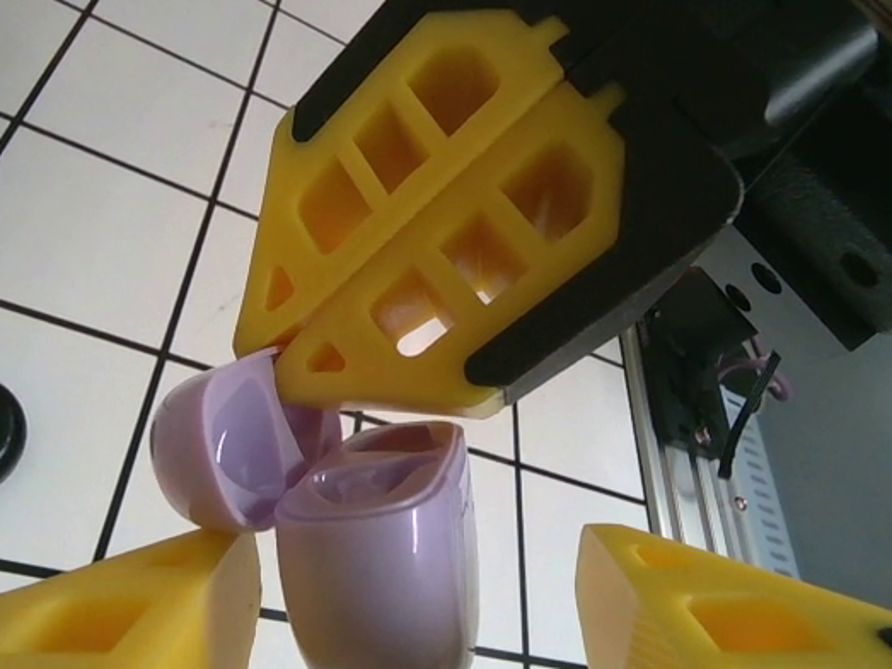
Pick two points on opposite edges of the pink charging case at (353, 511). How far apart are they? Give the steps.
Physical size ≈ 4.8 cm
Edge pixels: (231, 364), (472, 655)
Apparent size = √((472 − 231)² + (655 − 364)²) = 378 px
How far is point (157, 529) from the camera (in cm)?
26.7
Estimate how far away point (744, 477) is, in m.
0.482
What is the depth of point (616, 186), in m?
0.080
